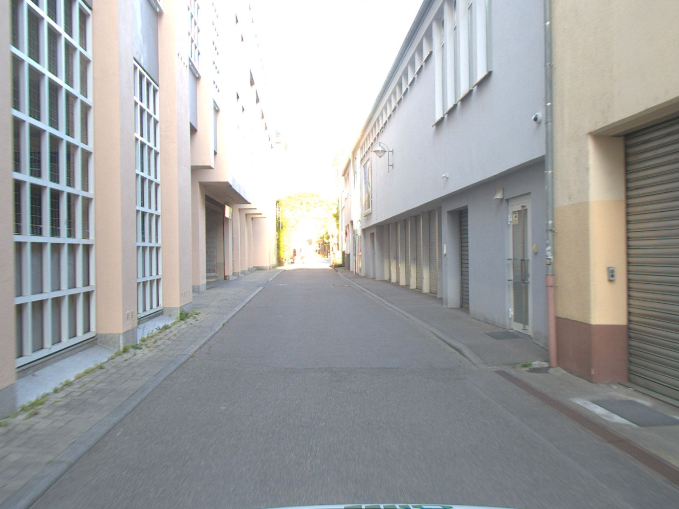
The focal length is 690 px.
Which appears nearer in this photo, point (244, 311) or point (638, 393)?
point (638, 393)

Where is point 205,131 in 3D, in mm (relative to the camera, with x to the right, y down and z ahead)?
(-3735, -3277, 19201)

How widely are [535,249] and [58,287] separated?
6.93 meters

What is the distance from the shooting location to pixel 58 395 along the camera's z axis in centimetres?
684

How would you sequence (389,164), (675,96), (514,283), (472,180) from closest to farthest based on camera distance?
(675,96), (514,283), (472,180), (389,164)

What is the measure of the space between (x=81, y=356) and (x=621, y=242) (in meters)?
6.73

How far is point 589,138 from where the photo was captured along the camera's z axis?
8.15 m

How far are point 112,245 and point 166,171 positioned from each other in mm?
4636

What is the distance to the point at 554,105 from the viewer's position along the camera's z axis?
9.00 m

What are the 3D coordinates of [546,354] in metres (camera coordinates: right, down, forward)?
(2.99, 1.37, 9.82)

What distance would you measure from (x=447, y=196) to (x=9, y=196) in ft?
40.2

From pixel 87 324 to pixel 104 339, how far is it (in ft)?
1.44

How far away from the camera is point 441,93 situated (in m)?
17.4

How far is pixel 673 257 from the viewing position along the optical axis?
282 inches

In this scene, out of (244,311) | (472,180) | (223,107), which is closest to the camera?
(472,180)

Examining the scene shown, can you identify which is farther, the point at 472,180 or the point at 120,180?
the point at 472,180

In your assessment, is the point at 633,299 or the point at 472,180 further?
the point at 472,180

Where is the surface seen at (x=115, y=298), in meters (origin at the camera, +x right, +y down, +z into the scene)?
(-3.12, 0.58, 9.67)

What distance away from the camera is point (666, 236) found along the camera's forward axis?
7290 millimetres

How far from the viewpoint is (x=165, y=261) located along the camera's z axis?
46.0 feet

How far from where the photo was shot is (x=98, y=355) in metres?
8.96

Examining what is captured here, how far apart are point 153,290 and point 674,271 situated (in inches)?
371

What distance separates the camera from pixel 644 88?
679 cm
